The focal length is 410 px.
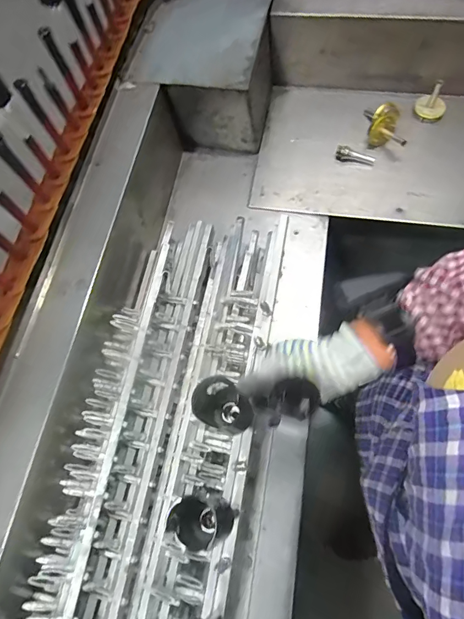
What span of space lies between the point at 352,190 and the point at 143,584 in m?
0.762

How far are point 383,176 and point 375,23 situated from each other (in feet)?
0.980

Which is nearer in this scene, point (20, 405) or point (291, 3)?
point (20, 405)

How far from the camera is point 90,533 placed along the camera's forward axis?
562 millimetres

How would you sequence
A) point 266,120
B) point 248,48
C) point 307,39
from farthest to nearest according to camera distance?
1. point 266,120
2. point 307,39
3. point 248,48

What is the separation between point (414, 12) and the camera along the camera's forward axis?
0.743 m

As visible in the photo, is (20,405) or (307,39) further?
(307,39)

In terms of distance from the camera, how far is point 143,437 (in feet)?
2.059

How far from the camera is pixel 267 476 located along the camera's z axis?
26.51 inches

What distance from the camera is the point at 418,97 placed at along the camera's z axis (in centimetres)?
88.6

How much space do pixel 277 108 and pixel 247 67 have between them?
206 millimetres

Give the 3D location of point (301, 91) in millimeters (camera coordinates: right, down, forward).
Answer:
(163, -512, 920)

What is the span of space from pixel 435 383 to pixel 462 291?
0.391 feet

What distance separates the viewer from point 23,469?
1.917 ft

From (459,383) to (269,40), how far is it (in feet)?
2.708

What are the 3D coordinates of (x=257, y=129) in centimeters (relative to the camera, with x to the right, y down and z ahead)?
(5.5, -39.0, 85.8)

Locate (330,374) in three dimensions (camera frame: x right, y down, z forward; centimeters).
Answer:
(9.7, 6.3, 40.5)

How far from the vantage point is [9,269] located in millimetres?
627

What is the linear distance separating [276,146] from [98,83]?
380 millimetres

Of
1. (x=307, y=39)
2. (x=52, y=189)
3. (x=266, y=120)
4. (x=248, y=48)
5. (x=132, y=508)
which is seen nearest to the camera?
(x=132, y=508)

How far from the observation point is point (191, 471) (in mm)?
611

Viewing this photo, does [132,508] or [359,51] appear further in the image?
[359,51]

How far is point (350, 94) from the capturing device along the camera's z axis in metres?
0.904
